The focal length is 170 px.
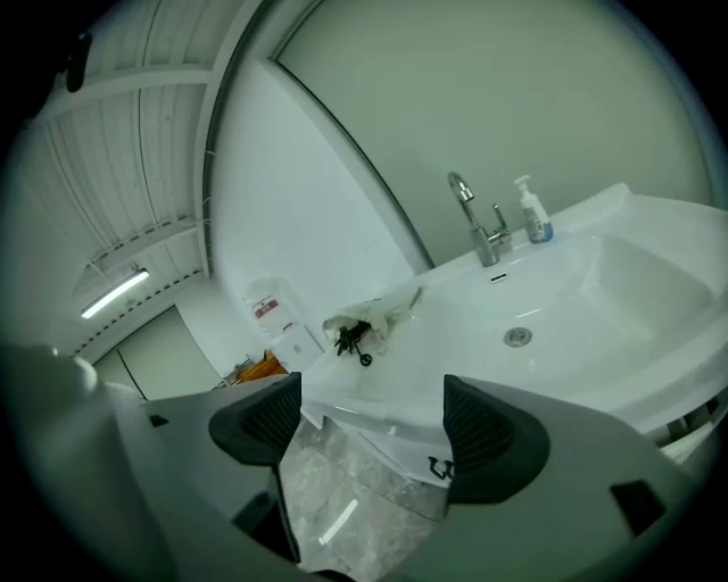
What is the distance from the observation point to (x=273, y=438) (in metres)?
0.055

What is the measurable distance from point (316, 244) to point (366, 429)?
80.6 centimetres

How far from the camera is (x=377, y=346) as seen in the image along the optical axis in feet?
1.381

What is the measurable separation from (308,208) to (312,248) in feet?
0.679

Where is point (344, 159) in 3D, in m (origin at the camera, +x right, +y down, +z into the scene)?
(-0.085, -0.515, 0.578)

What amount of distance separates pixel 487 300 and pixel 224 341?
4.284 metres

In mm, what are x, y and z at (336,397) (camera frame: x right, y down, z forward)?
(-54, 193, 280)

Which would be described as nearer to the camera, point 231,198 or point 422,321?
point 422,321

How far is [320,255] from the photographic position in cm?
86.8

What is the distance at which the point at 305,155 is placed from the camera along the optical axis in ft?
2.069

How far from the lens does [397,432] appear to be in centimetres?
18.9

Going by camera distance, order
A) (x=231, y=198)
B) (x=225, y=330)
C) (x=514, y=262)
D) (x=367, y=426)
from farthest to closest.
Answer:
(x=225, y=330), (x=231, y=198), (x=514, y=262), (x=367, y=426)

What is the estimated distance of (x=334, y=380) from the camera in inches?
15.45

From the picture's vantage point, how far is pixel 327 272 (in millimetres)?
896

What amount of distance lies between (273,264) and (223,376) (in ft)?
11.258

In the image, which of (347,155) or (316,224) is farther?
(316,224)

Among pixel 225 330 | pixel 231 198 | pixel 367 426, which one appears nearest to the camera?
pixel 367 426

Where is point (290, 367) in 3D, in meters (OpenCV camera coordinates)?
(-0.596, 0.613, 1.236)

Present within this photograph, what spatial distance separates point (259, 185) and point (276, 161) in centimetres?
25.7

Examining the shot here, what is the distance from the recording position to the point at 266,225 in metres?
1.033

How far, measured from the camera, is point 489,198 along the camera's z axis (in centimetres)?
48.6

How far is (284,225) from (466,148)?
3.153 ft
